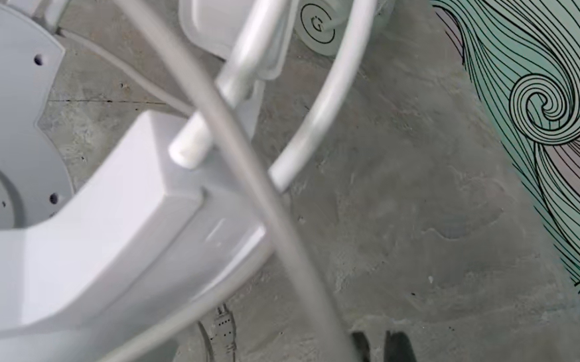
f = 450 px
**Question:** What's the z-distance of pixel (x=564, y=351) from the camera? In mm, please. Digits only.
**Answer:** 659

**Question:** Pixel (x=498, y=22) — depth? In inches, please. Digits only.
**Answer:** 25.2

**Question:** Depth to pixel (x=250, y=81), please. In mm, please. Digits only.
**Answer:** 88

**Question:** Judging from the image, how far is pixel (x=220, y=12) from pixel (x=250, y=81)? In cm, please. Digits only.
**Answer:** 1.8

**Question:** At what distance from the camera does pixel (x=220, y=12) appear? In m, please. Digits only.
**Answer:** 0.095

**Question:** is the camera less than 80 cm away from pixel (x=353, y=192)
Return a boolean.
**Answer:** true

